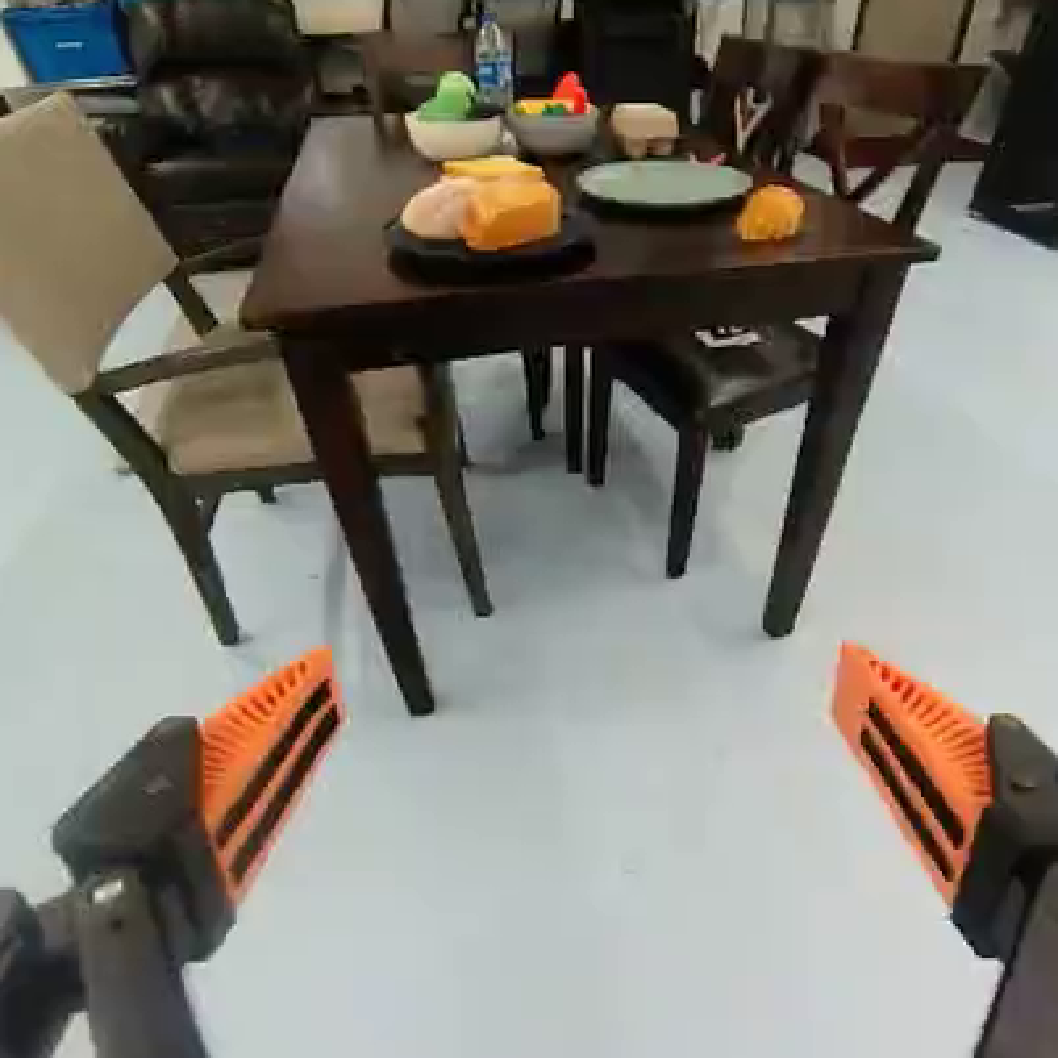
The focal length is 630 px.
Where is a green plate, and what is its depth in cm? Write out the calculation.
Location: (654, 182)
Endpoints: (580, 186), (751, 186)
Span in the image = 751 − 580 = 171 px
Real span ≈ 25.1 cm
Distance from the camera = focal length × real span ÷ span in the image = 630 × 25.1 ÷ 171 = 92.5 cm
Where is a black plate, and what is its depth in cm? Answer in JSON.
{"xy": [425, 261], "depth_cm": 69.1}
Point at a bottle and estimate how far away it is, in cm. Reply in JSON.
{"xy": [485, 64], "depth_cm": 112.3}
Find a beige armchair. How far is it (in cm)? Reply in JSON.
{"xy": [22, 196], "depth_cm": 80.6}
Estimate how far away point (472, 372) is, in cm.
205.2
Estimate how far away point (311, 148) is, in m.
1.211
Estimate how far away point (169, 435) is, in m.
0.965
